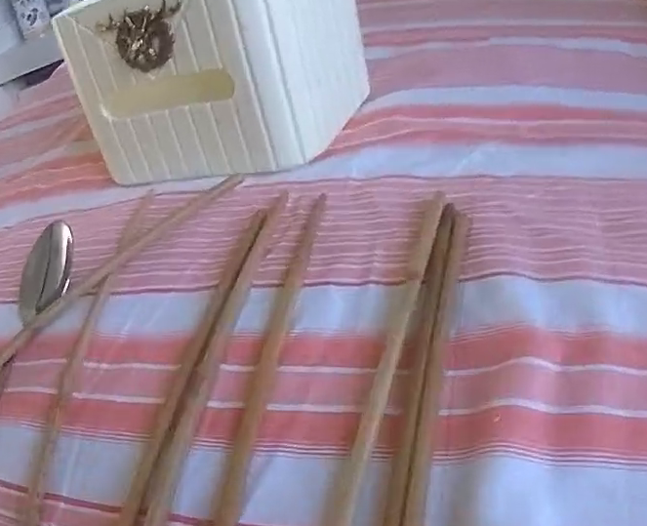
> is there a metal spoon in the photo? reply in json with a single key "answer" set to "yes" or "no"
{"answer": "yes"}
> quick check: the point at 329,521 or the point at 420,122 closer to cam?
the point at 329,521
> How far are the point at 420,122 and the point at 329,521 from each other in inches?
around 9.8 inches
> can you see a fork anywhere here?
no, there's no fork
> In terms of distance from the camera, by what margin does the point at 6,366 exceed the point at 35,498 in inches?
around 2.8 inches
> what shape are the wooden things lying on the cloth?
long, thin sticks
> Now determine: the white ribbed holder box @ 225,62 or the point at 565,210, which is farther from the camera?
the white ribbed holder box @ 225,62
